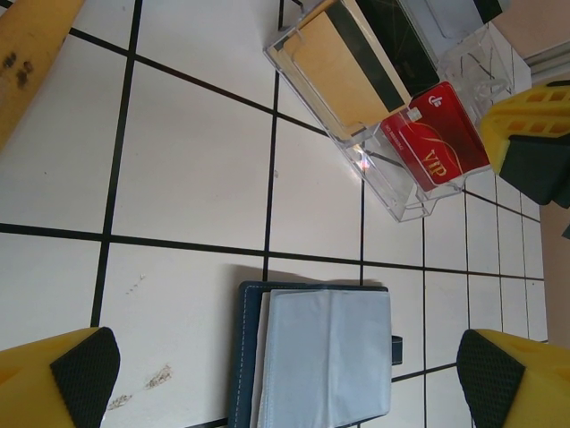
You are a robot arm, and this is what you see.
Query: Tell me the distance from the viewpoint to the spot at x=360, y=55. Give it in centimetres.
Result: 23.9
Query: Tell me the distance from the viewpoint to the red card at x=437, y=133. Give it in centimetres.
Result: 28.5
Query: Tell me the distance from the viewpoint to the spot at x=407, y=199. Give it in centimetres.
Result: 35.1
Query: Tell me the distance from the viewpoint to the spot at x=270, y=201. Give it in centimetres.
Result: 24.3
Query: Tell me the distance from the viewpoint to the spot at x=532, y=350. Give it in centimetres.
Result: 7.6
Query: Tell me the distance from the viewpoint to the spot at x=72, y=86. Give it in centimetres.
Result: 17.1
